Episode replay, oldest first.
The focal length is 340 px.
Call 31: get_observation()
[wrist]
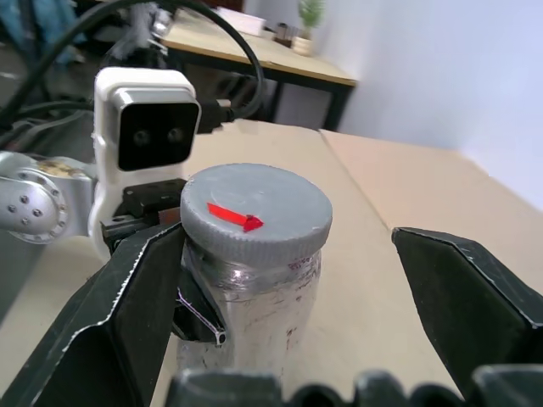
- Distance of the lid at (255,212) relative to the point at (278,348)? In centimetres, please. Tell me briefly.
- Around 5.7 cm, point to point.
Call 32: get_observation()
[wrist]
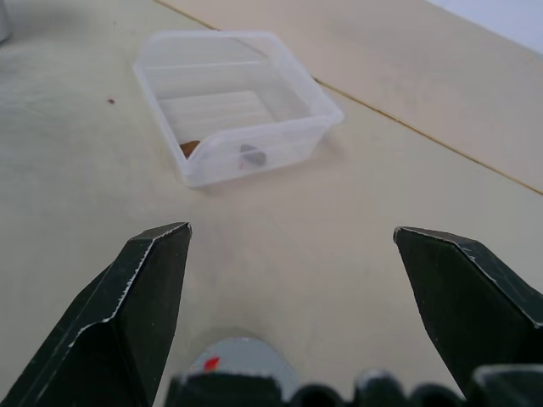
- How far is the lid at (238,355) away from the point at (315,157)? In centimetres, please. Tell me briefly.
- Looks like 15.9 cm.
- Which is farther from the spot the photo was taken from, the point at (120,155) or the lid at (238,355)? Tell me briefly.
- Looks like the point at (120,155).
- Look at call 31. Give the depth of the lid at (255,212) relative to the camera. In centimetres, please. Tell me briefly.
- Somewhere near 10.3 cm.
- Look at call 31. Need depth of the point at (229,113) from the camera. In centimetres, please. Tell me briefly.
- Depth: 20.2 cm.
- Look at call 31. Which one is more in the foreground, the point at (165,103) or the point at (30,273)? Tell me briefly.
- Closer: the point at (165,103)
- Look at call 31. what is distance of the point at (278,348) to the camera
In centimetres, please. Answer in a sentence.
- It's 12.6 cm away.
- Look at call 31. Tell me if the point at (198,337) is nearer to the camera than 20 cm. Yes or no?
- yes
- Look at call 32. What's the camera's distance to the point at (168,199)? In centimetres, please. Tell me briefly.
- About 20.5 cm from the camera.
